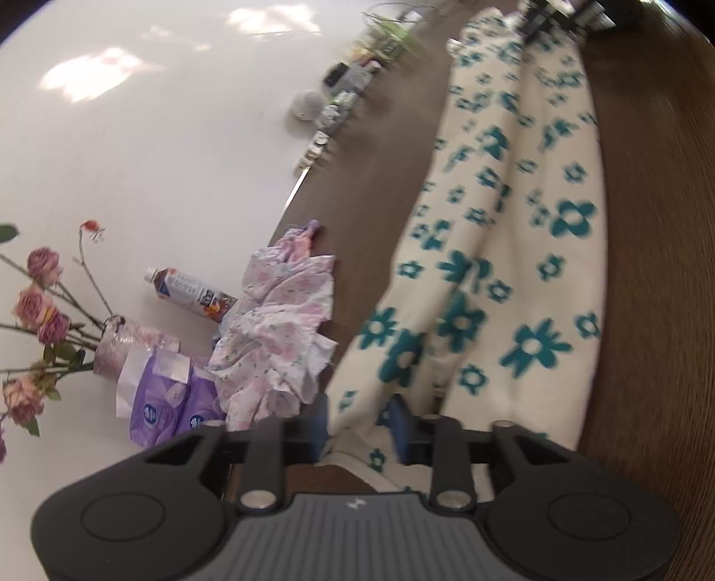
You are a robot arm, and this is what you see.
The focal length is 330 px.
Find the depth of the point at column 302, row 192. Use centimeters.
65.9 cm
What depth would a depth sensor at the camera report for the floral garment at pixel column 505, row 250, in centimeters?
17.2 cm
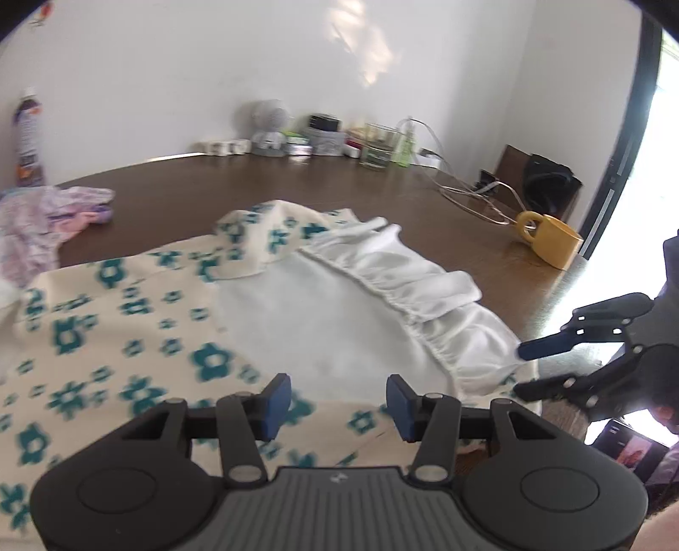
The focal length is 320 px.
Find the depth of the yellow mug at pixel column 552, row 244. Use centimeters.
51.0 cm
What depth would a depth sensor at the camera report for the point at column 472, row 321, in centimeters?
29.6 cm
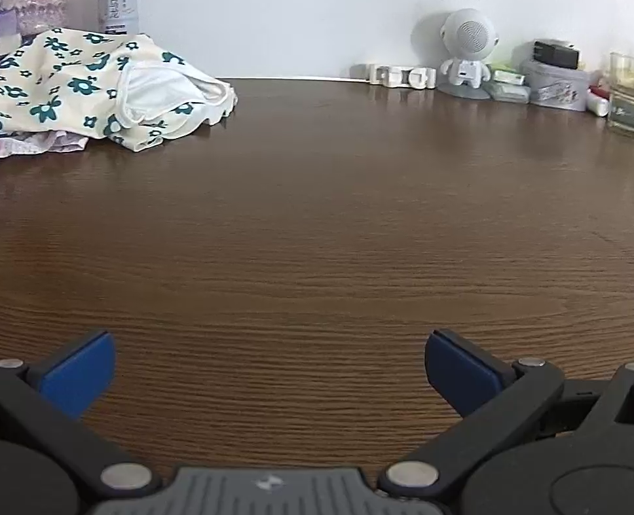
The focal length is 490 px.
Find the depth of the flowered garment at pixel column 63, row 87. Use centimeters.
41.3 cm
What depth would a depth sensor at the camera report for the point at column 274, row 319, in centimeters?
22.7 cm
